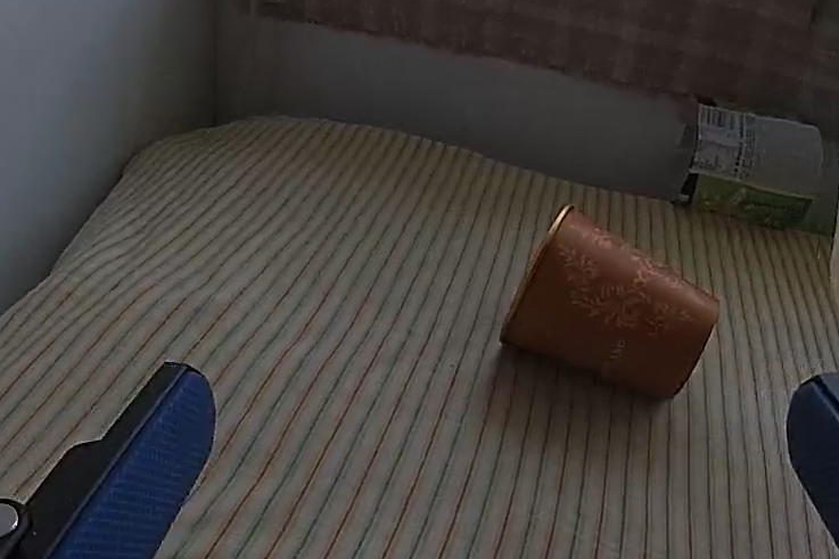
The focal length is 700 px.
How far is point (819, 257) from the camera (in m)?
0.459
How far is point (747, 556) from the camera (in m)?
0.238
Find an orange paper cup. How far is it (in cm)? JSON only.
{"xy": [595, 307], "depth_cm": 29.2}
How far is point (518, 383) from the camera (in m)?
0.312
